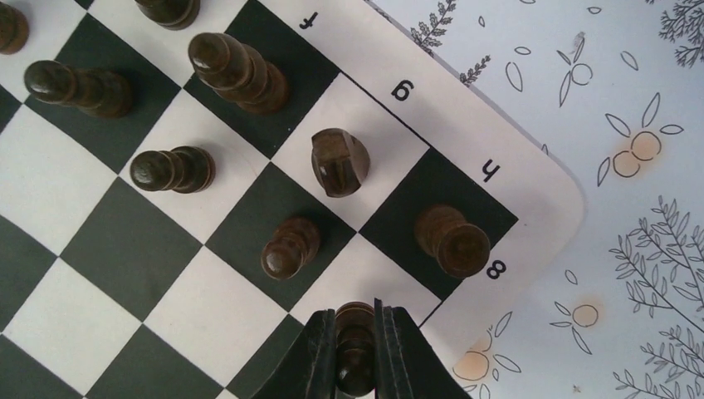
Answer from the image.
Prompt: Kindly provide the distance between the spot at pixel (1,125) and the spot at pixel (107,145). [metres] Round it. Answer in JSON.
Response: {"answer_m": 0.04}

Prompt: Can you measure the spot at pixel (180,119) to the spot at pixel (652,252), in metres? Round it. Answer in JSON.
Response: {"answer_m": 0.16}

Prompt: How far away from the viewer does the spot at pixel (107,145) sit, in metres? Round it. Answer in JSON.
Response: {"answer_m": 0.12}

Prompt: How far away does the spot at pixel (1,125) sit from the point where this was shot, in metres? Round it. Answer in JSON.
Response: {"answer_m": 0.12}

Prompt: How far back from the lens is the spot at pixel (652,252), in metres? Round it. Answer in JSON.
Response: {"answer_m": 0.12}

